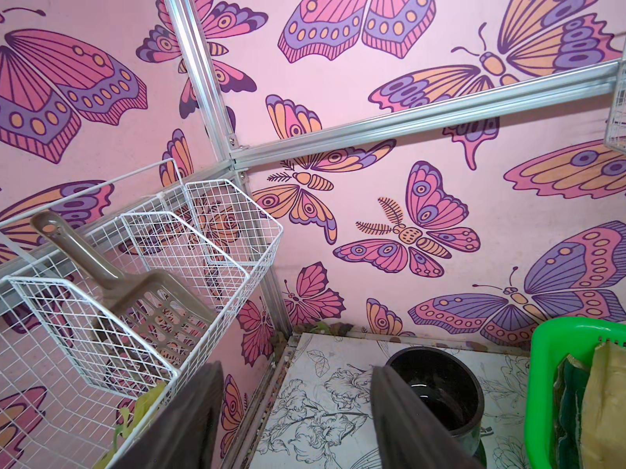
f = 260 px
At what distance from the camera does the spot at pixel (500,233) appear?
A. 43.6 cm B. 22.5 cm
A
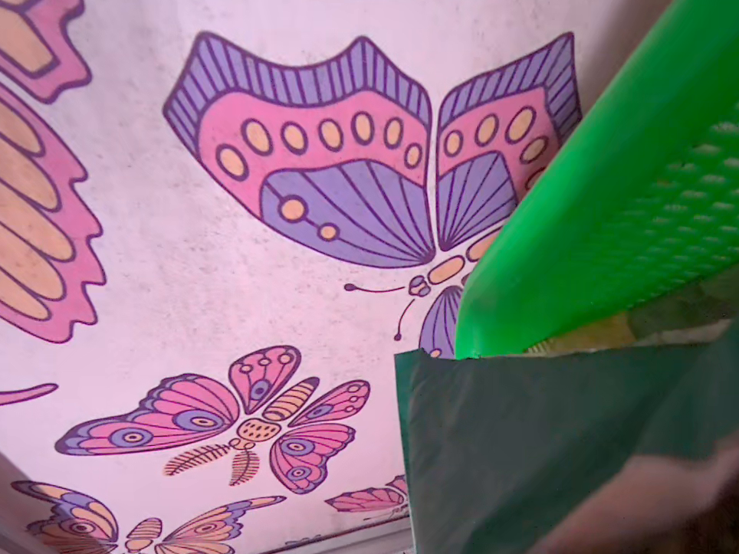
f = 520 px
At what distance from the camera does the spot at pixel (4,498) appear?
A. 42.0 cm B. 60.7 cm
A
